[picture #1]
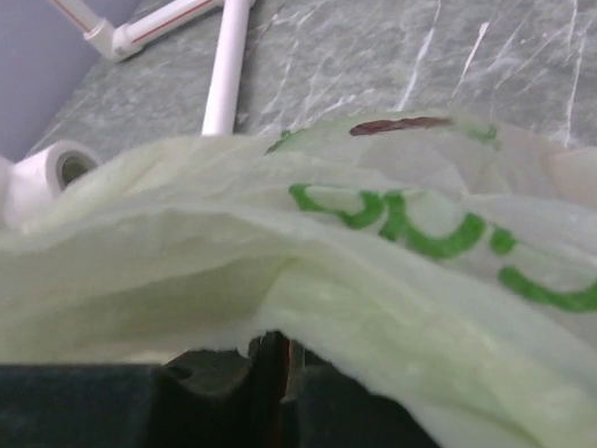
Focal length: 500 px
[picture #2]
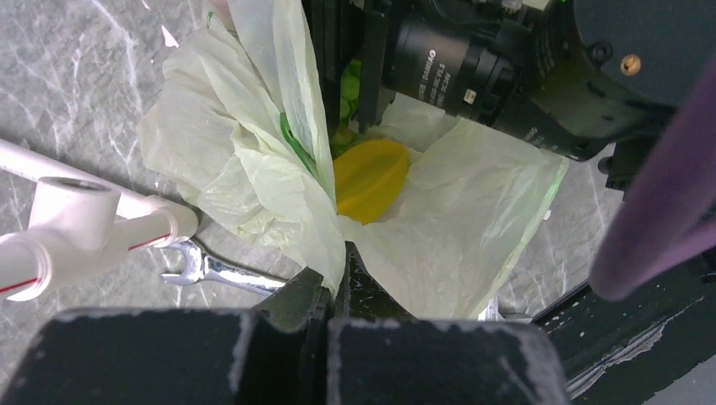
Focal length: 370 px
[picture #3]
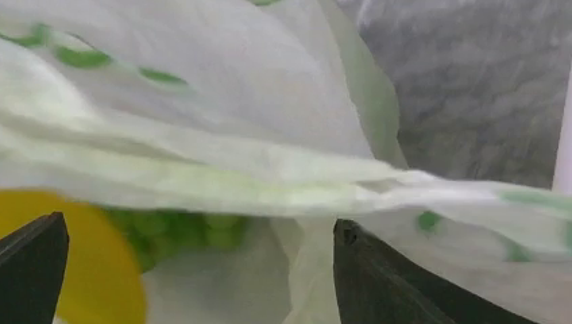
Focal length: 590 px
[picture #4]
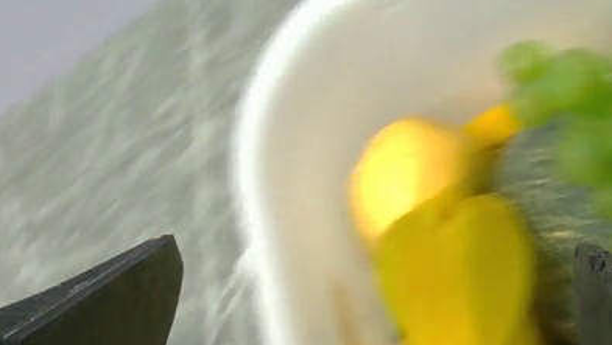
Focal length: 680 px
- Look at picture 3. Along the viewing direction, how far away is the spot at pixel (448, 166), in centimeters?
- 26.5 centimetres.
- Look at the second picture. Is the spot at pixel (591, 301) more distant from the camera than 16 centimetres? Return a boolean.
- True
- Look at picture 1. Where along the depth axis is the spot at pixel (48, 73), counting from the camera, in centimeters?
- 64.3 centimetres.
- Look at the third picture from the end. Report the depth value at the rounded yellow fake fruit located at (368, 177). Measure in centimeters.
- 29.6 centimetres.
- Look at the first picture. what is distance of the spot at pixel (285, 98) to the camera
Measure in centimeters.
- 41.6 centimetres.
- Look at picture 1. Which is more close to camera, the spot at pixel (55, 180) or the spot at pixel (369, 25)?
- The spot at pixel (55, 180).
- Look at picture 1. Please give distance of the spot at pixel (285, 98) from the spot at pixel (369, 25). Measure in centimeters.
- 9.3 centimetres.
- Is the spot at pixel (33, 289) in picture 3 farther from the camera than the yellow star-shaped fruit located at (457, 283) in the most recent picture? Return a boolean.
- False
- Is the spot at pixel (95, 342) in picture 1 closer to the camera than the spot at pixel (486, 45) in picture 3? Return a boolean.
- True
